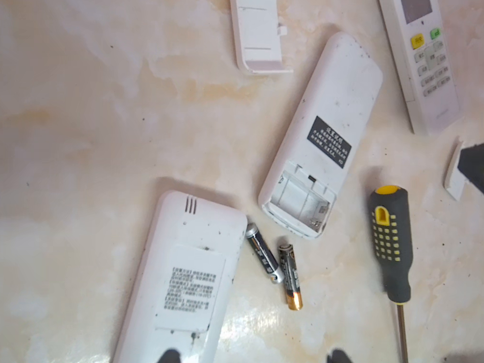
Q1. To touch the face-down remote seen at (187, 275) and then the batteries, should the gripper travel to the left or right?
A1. Right.

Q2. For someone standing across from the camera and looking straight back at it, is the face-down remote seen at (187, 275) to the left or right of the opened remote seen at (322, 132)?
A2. Right.

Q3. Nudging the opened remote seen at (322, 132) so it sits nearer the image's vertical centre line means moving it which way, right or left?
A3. Left.

